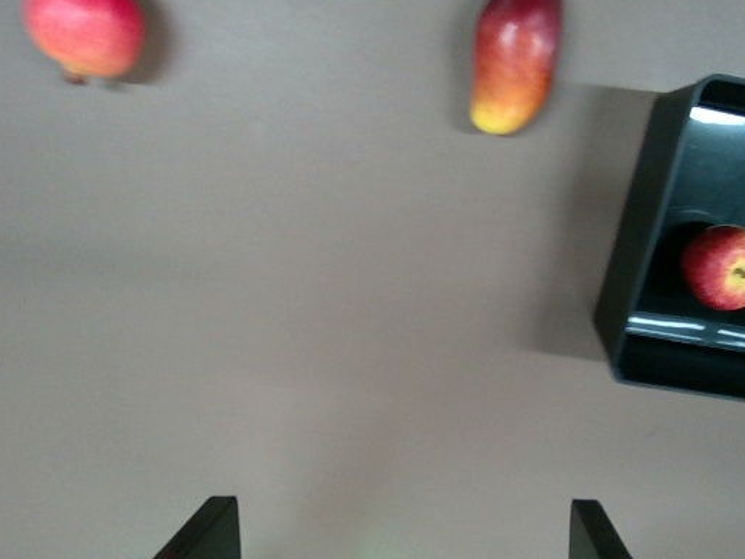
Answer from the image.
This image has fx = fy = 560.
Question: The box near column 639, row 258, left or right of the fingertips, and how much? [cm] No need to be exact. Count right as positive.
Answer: +17

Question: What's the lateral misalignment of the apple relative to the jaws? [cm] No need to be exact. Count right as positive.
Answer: +25

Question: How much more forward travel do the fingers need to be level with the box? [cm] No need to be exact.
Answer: 29

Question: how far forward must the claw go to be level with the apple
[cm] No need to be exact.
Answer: 31

